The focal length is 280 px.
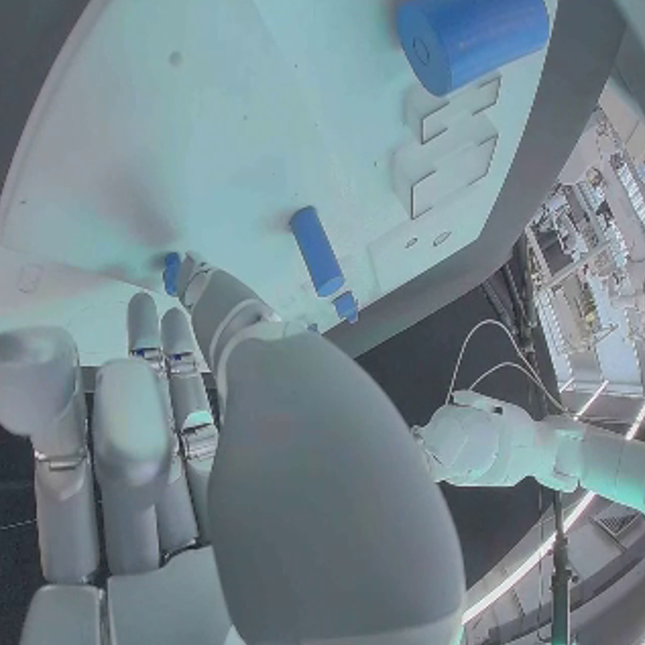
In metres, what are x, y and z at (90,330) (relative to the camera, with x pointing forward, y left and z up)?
(0.146, 0.160, 0.001)

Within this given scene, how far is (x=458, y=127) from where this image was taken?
14.3 cm

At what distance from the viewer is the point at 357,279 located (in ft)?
0.96

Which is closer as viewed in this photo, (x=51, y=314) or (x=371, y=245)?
(x=51, y=314)

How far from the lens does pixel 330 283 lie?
0.14 meters

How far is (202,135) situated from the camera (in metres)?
0.10

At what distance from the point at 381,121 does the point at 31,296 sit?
20.5 cm

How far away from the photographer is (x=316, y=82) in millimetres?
104

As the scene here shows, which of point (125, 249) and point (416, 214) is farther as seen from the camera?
point (416, 214)

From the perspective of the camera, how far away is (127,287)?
0.14 m

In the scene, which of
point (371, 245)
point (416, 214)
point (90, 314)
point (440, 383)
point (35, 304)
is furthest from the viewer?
point (440, 383)

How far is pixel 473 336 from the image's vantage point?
75.4 centimetres

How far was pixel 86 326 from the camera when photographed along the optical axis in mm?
139

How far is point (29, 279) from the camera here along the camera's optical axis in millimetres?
86

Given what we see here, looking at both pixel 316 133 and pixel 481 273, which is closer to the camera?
pixel 316 133

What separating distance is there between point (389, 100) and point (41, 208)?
16.4cm

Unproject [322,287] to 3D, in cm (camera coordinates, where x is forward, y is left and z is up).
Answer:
(14.0, 0.0, 1.4)

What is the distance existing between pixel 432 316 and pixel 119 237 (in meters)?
0.80

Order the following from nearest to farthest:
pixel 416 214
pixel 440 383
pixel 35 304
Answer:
pixel 35 304, pixel 416 214, pixel 440 383

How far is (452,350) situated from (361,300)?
0.53m

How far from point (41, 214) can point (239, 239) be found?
0.11 metres

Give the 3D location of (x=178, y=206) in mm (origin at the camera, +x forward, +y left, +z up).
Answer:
(117, 66, 47)

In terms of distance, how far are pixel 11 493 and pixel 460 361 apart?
4.036 ft
